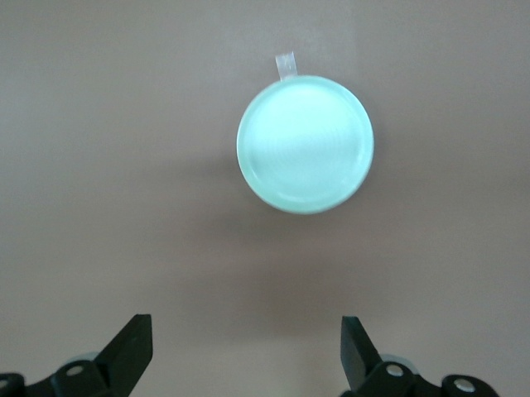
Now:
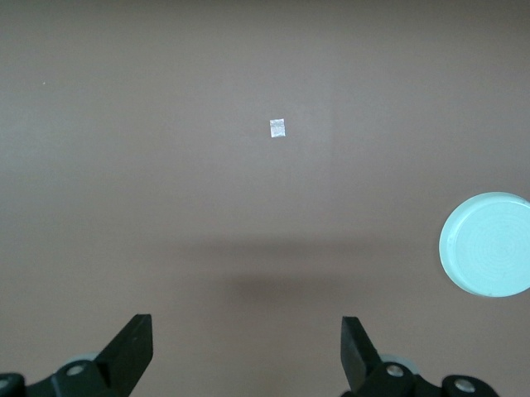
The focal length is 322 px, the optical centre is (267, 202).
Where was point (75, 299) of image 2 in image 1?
[93, 308]
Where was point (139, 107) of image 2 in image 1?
[104, 73]
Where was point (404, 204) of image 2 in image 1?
[457, 143]
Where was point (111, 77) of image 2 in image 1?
[56, 37]
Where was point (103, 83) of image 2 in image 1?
[47, 49]
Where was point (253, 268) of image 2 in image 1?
[284, 244]
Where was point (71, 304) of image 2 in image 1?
[90, 313]
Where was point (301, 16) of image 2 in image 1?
out of view
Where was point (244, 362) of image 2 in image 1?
[289, 339]
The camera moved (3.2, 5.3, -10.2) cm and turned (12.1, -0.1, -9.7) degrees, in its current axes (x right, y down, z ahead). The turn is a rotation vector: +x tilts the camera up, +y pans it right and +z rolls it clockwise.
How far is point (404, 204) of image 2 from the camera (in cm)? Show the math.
Same point in image 1: (457, 143)
Lens distortion: small
Without the rotation = (457, 143) rotated by (-12.1, 0.1, 9.7) degrees = (458, 244)
Parallax in x = 458 - 404 = 54 px
Pixels from centre = 458 - 267 = 191 px
Depth = (focal length × move right - pixels from centre × move ahead) / parallax = (322 × 3.2 - 191 × (-10.2)) / 54 = (1030.4 - (-1948.2)) / 54 = 2978.6 / 54 = 55.2 cm
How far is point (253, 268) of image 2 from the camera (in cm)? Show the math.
Same point in image 1: (284, 244)
Lens distortion: small
Without the rotation = (284, 244) rotated by (-12.1, 0.1, 9.7) degrees = (272, 318)
Parallax in y = 318 - 268 = 50 px
Pixels from centre = 318 - 202 = 116 px
Depth = (focal length × move down - pixels from centre × move ahead) / parallax = (322 × 5.3 - 116 × (-10.2)) / 50 = (1706.6 - (-1183.2)) / 50 = 2889.8 / 50 = 57.8 cm
